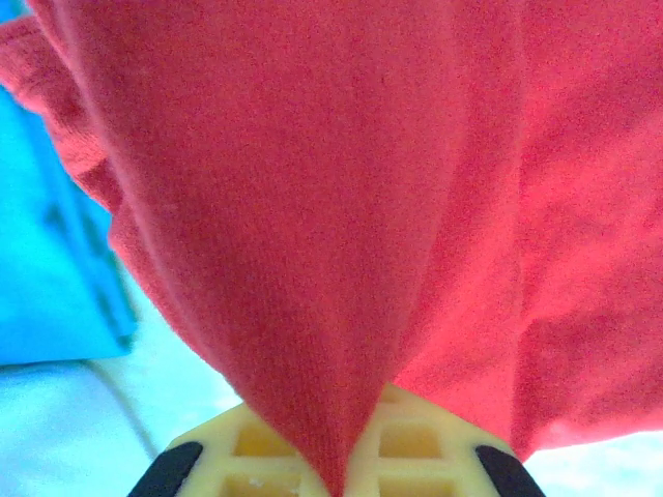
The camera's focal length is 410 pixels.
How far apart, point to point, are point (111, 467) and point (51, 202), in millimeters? 158 millimeters.
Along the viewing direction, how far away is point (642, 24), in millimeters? 156 millimeters.
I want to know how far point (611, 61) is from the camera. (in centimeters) 16 centimeters.
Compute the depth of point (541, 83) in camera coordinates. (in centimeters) 17 centimeters.
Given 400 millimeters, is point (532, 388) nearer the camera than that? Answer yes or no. Yes.
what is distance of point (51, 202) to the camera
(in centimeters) 21 centimeters.
